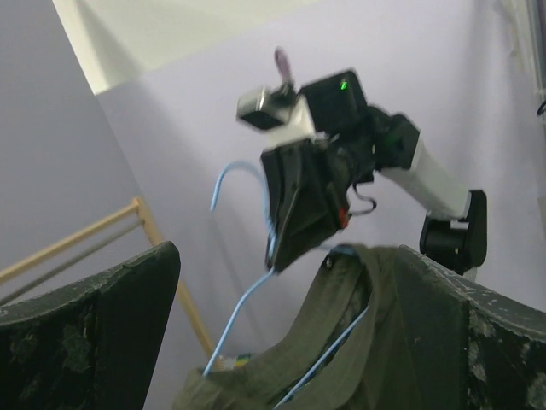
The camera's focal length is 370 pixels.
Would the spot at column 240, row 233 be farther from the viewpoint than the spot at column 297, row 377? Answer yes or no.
yes
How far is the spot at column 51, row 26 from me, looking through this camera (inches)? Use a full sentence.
The depth of the spot at column 51, row 26 is 38.0 inches.
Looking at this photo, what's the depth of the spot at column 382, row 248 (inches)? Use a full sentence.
The spot at column 382, row 248 appears at a camera distance of 16.9 inches.
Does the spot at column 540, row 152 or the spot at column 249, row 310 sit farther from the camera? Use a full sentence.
Ranking the spot at column 540, row 152 and the spot at column 249, row 310 by depth, the farther comes out as the spot at column 249, row 310.
